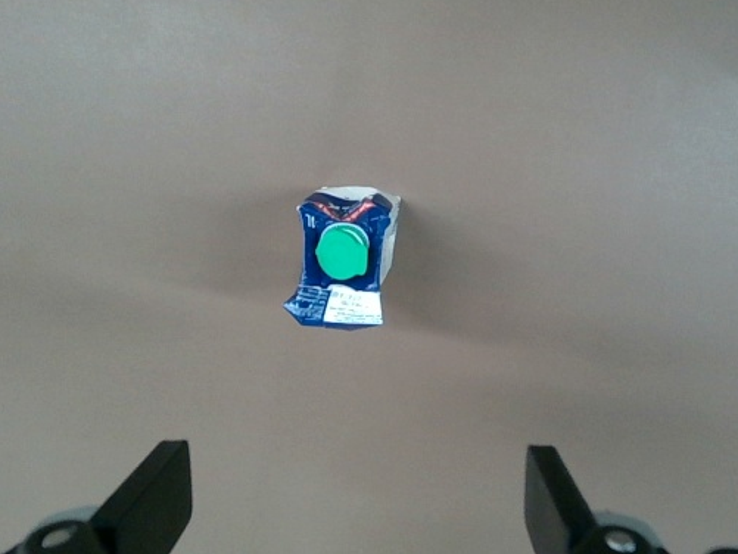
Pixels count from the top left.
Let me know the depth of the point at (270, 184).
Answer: That's 53.7 cm.
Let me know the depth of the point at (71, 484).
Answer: That's 61.6 cm.
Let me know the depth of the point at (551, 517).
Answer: That's 12.4 cm.
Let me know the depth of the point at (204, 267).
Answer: That's 55.8 cm.
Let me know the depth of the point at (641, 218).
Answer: That's 52.0 cm.
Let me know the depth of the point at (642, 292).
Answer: That's 53.5 cm.
